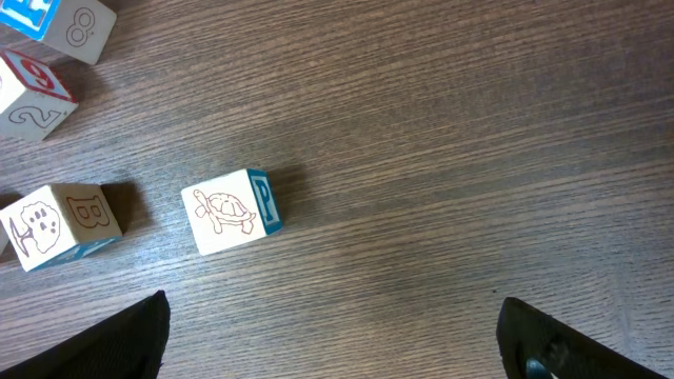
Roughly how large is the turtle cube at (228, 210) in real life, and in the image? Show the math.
Actual span ≈ 3.8 cm
Edges: (190, 222), (273, 197)
Apparent span = √((273 − 190)² + (222 − 197)²) = 87 px
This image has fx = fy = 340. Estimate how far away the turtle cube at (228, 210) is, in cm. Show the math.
Distance = focal length × actual span / apparent span = 340 × 3.8 / 87 = 14.9 cm
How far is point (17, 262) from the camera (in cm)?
18.5
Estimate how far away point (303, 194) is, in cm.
17.0
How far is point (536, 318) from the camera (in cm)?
7.9
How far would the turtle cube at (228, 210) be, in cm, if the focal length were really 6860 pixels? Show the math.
Distance = focal length × actual span / apparent span = 6860 × 3.8 / 87 = 299.6 cm
